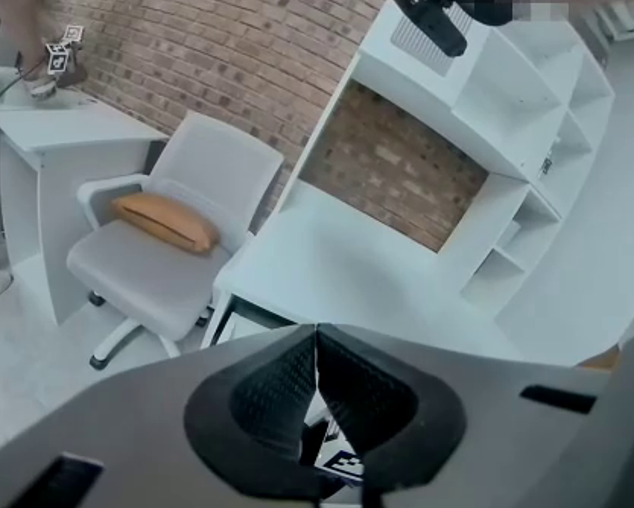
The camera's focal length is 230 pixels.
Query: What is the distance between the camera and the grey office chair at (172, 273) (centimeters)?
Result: About 66.1 cm from the camera.
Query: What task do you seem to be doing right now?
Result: No particular task is clear from this one view, which just looks out over some office furniture.
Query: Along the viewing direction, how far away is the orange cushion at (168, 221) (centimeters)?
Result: About 68.6 cm.
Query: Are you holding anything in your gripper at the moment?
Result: No, nothing can be seen held between the black fingers.
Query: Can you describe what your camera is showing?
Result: A tilted view of a room with a brick wall, white desks and shelving, and a pale office chair with an orange-brown cushion on its seat, with black gripper fingers in the foreground.
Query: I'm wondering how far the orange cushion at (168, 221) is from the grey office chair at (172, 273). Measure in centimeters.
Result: The distance is about 17.6 cm.
